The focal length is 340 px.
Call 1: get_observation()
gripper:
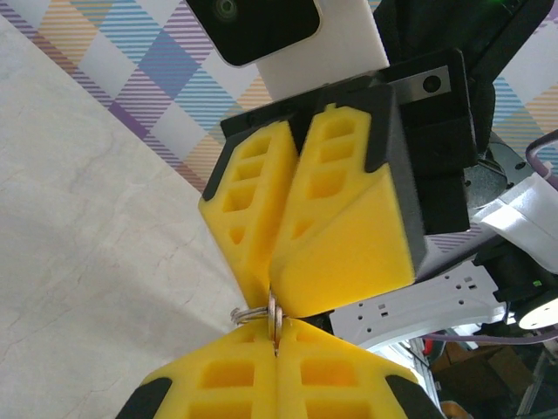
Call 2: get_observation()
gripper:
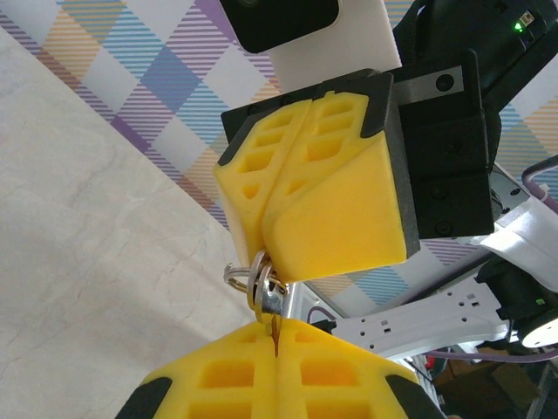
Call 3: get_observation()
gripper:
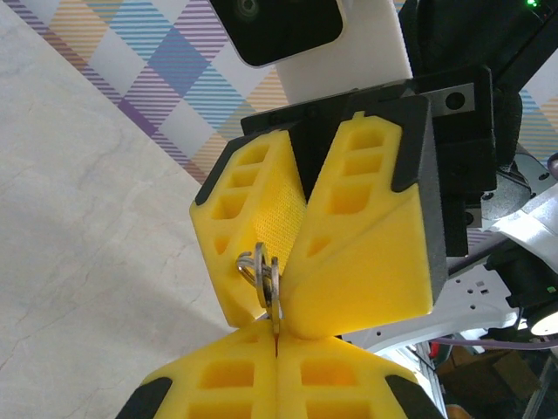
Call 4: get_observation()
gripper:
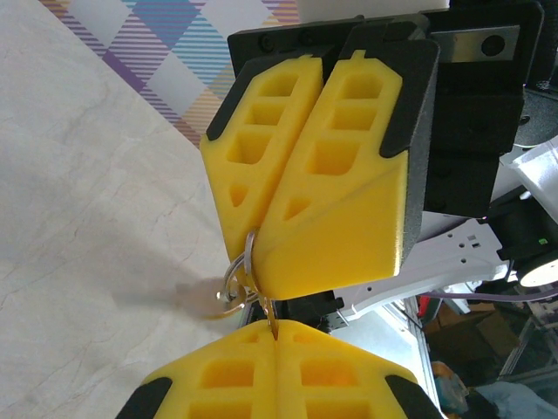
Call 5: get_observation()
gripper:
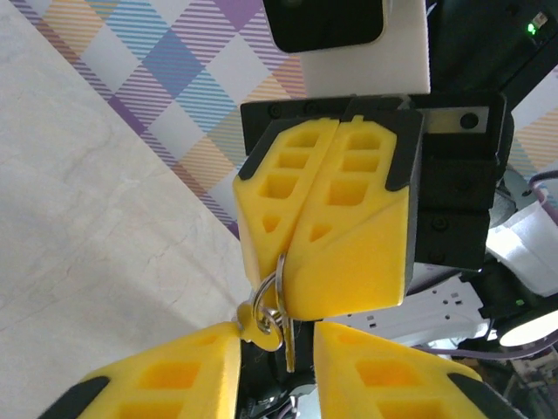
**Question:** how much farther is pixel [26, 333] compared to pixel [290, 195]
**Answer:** by 9.1 inches

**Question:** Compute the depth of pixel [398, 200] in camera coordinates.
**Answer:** 3.2 inches, roughly.

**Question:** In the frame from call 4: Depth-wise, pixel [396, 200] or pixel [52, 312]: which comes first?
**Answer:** Pixel [396, 200] is nearer.

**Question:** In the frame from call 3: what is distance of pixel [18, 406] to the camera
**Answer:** Looks like 11.3 inches.

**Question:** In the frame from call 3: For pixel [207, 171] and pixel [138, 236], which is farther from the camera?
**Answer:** Pixel [207, 171] is deeper.

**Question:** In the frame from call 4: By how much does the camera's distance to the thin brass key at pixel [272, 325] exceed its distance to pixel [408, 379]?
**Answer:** Around 0.9 inches, I think.

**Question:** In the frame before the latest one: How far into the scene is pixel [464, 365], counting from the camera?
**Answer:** 114.7 inches from the camera.

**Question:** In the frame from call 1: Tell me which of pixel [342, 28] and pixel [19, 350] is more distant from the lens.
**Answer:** Probably pixel [19, 350].

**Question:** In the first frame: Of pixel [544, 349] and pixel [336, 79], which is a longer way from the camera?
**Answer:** The more distant is pixel [544, 349].

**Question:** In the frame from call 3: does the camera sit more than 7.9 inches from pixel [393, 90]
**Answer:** No.

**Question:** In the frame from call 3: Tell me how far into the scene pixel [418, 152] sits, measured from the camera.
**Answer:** 3.1 inches from the camera.

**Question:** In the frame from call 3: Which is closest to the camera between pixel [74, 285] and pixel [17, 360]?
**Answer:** The nearer one is pixel [17, 360].

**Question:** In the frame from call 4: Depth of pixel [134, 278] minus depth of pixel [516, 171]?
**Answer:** Pixel [134, 278] is 6.4 inches farther back.

